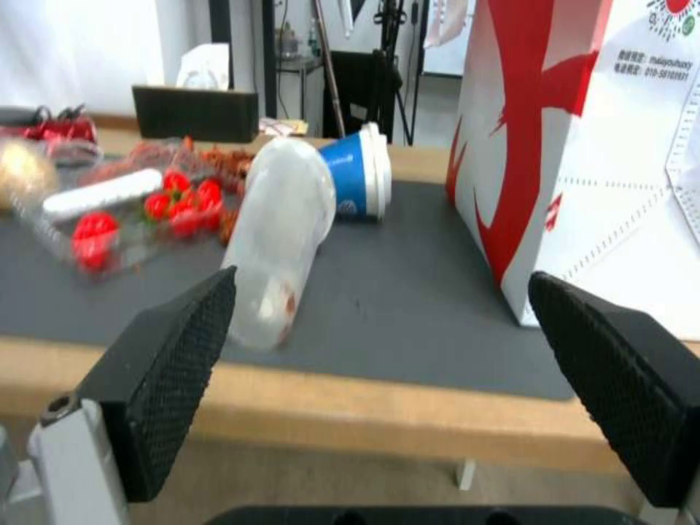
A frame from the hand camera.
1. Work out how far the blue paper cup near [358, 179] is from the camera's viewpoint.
about 41.9 centimeters
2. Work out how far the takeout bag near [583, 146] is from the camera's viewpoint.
about 24.9 centimeters
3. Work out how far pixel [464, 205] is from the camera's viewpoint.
about 44.1 centimeters
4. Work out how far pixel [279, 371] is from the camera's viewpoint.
about 24.9 centimeters
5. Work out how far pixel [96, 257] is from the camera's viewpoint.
about 31.6 centimeters
